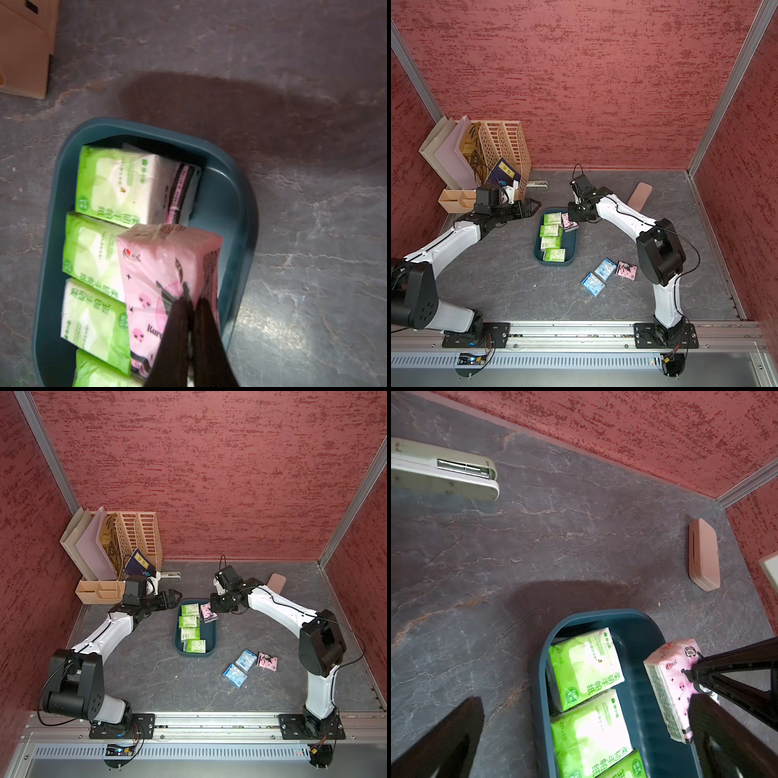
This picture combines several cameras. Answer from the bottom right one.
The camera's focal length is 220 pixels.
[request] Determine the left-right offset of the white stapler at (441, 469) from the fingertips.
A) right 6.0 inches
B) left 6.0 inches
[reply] B
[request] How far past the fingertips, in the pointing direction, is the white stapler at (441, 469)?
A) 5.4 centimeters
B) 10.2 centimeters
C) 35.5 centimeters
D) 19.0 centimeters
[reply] D
